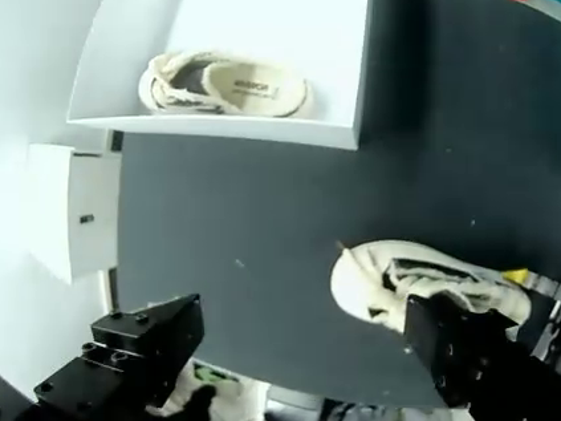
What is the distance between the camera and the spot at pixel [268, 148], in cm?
roughly 35.9 centimetres

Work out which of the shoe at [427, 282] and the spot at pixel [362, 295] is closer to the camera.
the shoe at [427, 282]

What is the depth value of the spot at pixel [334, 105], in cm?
roughly 32.6 centimetres

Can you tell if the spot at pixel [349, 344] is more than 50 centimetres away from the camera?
no

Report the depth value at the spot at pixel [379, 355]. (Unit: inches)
roughly 13.5 inches

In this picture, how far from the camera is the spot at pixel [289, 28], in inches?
roughly 13.0 inches

